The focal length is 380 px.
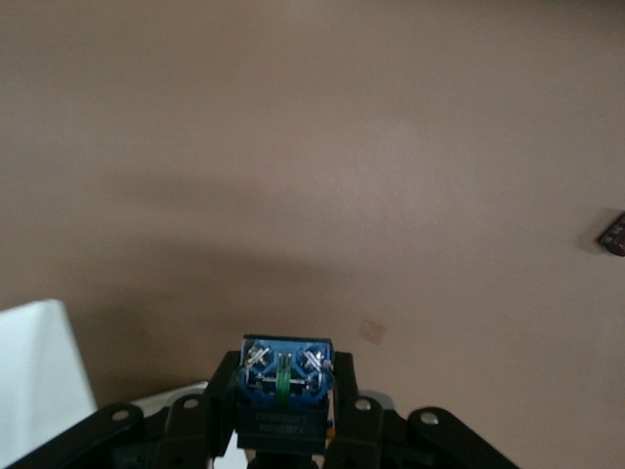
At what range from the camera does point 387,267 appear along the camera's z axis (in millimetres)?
458

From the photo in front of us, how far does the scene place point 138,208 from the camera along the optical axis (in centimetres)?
46.1

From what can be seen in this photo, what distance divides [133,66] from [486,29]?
426mm

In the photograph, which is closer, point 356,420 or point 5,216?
point 356,420

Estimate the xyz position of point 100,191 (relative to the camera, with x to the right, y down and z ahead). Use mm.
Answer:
(-264, -54, 461)

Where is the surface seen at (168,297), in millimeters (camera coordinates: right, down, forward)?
(-181, 76, 465)

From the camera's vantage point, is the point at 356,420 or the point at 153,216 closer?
the point at 356,420

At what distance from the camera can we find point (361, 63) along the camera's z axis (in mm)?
448

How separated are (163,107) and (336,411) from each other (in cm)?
43.8

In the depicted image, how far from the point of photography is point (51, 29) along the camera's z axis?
0.454 m

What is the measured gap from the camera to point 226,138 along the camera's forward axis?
45.5 cm

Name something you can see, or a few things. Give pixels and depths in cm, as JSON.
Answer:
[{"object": "button", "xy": [285, 386], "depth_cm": 14.2}]

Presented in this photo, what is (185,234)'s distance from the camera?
1.512ft

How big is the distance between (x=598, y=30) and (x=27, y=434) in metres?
0.663

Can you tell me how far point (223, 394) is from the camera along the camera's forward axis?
0.126m

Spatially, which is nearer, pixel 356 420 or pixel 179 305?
pixel 356 420

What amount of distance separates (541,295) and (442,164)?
200 mm

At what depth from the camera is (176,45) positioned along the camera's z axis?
452 millimetres
